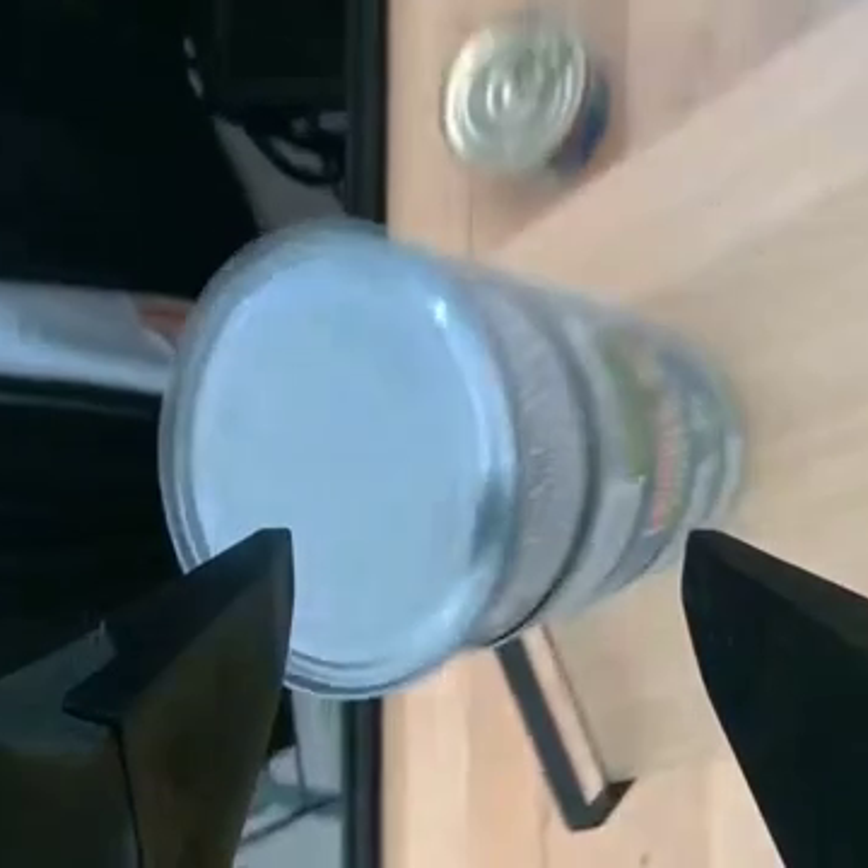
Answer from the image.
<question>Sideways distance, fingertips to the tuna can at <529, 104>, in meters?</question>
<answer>0.048 right</answer>
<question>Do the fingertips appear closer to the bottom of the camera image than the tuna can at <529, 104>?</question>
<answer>yes</answer>
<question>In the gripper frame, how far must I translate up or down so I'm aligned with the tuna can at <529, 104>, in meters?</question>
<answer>0.082 up</answer>
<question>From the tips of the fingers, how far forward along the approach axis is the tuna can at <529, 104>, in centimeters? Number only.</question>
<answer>33.8</answer>
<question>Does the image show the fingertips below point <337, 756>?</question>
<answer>no</answer>
